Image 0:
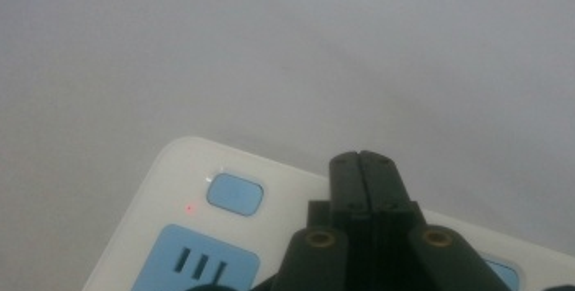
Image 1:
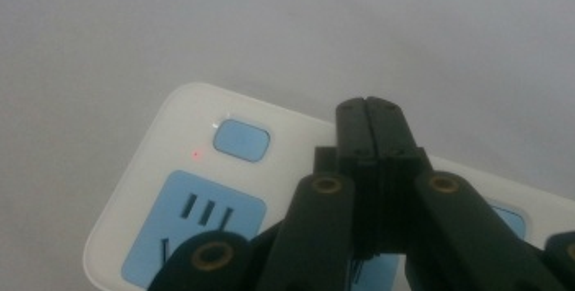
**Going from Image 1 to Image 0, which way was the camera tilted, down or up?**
up

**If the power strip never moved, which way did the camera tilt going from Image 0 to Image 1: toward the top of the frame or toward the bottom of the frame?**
toward the bottom of the frame

